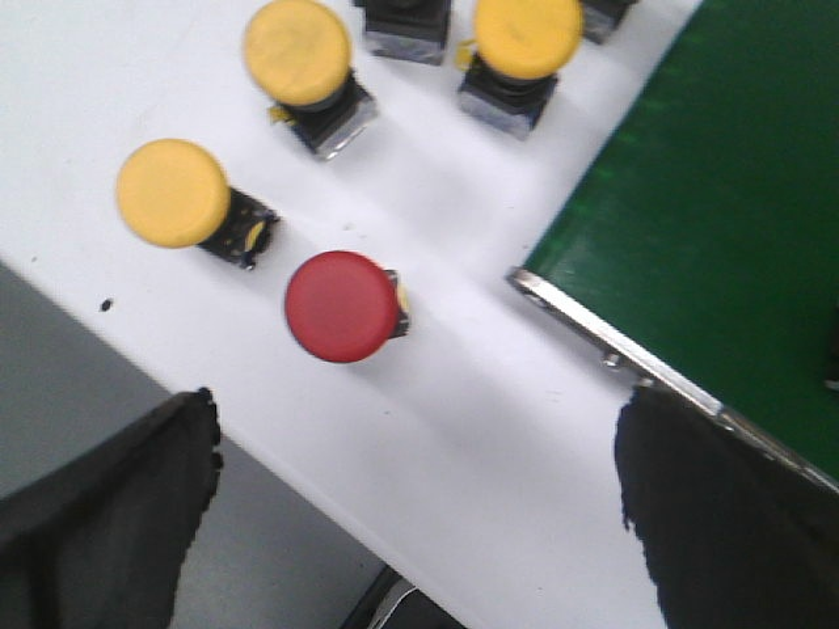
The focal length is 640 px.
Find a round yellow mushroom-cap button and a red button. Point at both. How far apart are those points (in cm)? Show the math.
Round yellow mushroom-cap button: at (173, 190), depth ≈ 21.8 cm
Red button: at (342, 307), depth ≈ 21.6 cm
Gap across the image ≈ 7.0 cm
Depth gap = 21.8 - 21.6 = 0.2 cm
Total distance = √(gap across the image² + depth gap²) = √(7.0² + 0.2²) = 7.0 cm
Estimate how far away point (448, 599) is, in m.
0.28
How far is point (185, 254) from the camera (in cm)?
29.3
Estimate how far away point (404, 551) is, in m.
0.28
